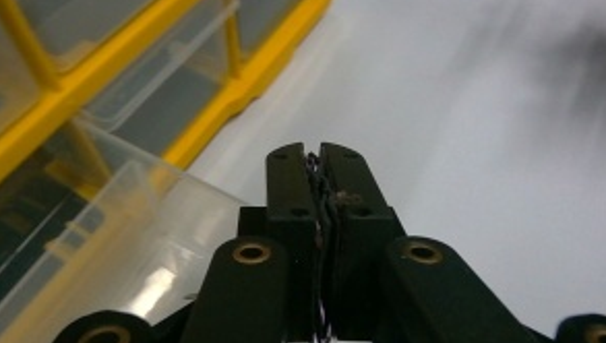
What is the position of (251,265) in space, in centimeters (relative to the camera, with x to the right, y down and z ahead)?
(-0.8, 1.5, 7.1)

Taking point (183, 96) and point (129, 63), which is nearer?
point (129, 63)

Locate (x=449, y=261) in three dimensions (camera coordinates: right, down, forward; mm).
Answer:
(24, 15, 75)

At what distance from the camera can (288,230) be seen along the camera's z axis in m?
0.08

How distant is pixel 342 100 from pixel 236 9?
4.58 inches

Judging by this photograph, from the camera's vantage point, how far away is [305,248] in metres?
0.08

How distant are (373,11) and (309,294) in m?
0.36

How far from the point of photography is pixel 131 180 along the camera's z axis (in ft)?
0.63

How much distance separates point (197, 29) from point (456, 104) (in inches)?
8.02

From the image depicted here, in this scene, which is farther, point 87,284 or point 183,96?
point 183,96

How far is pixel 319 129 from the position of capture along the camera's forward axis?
0.33 meters

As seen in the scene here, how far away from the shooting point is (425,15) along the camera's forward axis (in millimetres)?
401

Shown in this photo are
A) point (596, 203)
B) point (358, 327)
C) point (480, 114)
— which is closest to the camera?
point (358, 327)

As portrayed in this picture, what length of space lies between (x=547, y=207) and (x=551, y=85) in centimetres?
11.3

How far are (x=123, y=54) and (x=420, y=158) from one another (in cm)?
20.5

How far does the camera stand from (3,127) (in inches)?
6.51

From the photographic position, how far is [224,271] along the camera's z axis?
70 millimetres

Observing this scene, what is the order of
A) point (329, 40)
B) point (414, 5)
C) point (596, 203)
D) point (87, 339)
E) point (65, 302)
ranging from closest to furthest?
point (87, 339) < point (65, 302) < point (596, 203) < point (329, 40) < point (414, 5)

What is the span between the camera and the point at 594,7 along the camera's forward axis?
41.5cm

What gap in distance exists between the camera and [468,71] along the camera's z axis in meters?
0.36

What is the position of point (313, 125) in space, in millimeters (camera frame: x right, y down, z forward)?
(7, -34, 328)

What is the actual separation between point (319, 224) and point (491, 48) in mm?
348

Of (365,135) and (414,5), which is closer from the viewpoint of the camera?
(365,135)
